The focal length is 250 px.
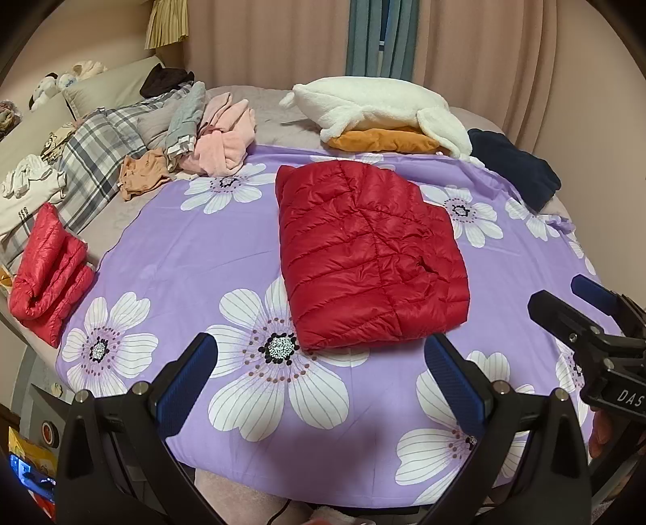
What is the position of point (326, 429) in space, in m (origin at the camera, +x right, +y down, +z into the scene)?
(0.003, 0.189, 0.237)

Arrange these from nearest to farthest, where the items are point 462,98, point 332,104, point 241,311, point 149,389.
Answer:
point 149,389 < point 241,311 < point 332,104 < point 462,98

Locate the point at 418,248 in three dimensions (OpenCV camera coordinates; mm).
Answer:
(112, -19, 281)

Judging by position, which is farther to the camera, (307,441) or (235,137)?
(235,137)

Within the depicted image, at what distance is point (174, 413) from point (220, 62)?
1.684 m

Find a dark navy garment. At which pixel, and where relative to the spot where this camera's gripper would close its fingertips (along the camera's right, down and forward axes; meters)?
(517,169), offset (0.570, -0.314, 0.398)

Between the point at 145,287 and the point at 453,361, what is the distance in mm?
458

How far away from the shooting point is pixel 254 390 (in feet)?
0.871

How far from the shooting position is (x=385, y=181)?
30.5 cm

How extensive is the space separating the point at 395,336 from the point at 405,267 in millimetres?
75

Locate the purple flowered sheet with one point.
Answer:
(194, 258)

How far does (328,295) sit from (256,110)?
3.159 ft

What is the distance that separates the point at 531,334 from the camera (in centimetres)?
31.2

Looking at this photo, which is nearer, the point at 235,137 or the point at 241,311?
the point at 241,311

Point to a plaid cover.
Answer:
(92, 158)

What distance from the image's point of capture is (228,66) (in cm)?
104.6

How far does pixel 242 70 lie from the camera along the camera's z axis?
1074mm

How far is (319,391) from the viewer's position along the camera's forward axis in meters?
0.270

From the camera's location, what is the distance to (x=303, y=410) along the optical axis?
0.829ft

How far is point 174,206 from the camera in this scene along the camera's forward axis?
519 mm

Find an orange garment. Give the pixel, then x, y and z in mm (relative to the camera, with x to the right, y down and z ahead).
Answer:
(385, 141), at (161, -323, 583)
